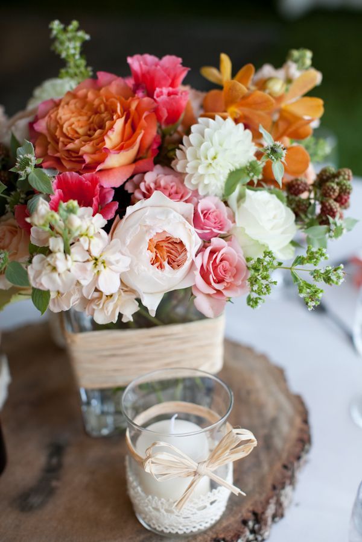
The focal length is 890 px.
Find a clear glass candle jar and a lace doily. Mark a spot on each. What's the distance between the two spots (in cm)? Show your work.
Clear glass candle jar: pixel (184, 430), depth ≈ 63.1 cm
Lace doily: pixel (181, 518), depth ≈ 60.8 cm
Difference in the image plane ≈ 5.6 cm
Depth difference = 63.1 - 60.8 = 2.3 cm
Distance = √(difference in the image plane² + depth difference²) = √(5.6² + 2.3²) = 6.1 cm
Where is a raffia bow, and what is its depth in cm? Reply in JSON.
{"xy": [202, 468], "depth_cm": 58.8}
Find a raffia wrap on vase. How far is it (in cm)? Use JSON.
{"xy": [145, 351], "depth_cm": 67.4}
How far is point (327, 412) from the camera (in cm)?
73.7
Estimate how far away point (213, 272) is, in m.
0.571
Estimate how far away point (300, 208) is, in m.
0.625
